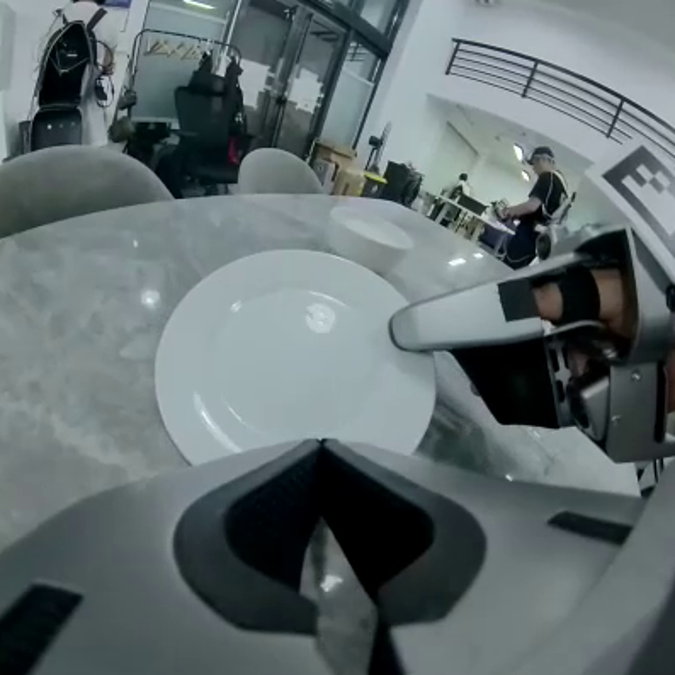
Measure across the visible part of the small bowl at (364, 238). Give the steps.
Actual size: about 8.5 cm
Edges: (330, 222), (404, 256)
Size in the image = sqrt((404 - 330)^2 + (256 - 222)^2) = 81 px
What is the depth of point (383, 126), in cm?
348.8
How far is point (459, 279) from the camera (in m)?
0.383
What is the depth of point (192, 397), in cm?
12.4
